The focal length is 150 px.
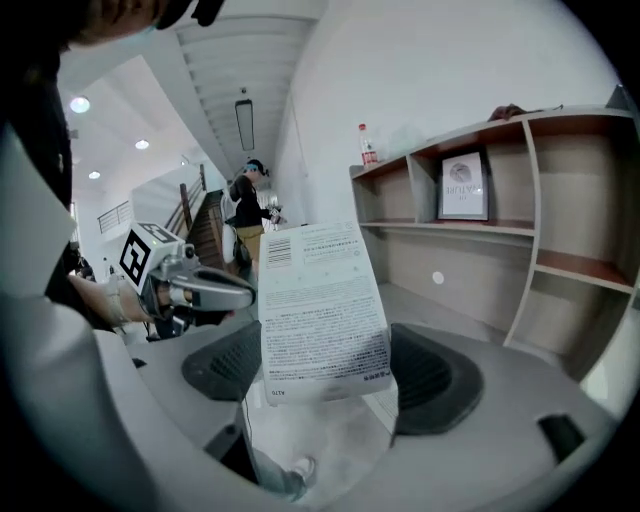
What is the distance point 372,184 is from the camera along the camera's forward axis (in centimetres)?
69.2

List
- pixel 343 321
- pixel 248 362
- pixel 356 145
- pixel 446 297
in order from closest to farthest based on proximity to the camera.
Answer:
pixel 248 362 → pixel 343 321 → pixel 446 297 → pixel 356 145

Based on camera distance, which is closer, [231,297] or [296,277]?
[296,277]

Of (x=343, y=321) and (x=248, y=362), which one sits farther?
(x=343, y=321)

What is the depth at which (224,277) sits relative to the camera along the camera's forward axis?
8.05 inches

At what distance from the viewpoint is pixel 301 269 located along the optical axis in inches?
4.03

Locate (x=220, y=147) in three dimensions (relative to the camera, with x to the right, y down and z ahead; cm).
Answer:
(-212.7, -217.6, 239.4)

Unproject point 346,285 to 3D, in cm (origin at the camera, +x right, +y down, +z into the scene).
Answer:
(1.6, 2.2, 9.8)

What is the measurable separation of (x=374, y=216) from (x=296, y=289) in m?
0.713

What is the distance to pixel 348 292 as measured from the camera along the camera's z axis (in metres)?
0.097

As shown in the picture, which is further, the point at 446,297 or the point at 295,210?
the point at 295,210

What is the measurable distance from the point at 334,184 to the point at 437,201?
789 millimetres

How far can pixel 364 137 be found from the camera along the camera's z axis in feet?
1.879

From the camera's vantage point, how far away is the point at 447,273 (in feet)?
1.514

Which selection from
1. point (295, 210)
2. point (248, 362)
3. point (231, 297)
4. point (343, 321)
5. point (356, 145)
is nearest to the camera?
point (248, 362)

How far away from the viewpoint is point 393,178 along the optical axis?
1.905ft

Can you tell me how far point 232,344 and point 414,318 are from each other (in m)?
0.611

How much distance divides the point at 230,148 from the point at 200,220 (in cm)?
199.8

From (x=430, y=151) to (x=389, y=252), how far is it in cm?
49.6

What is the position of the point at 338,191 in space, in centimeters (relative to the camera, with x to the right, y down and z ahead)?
(11.1, -43.8, 103.7)

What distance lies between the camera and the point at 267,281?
0.101m

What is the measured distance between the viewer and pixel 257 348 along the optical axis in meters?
0.081

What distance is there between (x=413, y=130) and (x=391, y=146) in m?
0.091
